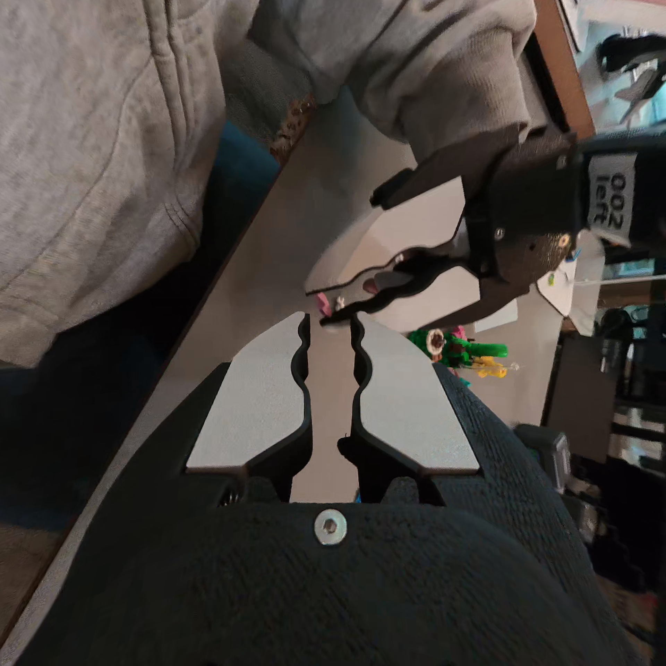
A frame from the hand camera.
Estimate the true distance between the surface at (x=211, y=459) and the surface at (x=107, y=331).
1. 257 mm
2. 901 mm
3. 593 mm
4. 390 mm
1
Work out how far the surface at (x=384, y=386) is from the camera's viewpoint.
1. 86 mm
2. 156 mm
1
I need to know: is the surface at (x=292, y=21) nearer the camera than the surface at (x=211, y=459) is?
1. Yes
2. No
2
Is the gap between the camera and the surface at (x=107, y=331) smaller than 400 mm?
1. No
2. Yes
2
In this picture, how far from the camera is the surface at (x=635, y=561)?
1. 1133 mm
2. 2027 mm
1
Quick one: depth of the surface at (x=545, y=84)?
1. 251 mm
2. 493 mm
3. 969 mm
2
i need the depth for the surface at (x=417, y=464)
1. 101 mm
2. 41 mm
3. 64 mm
3
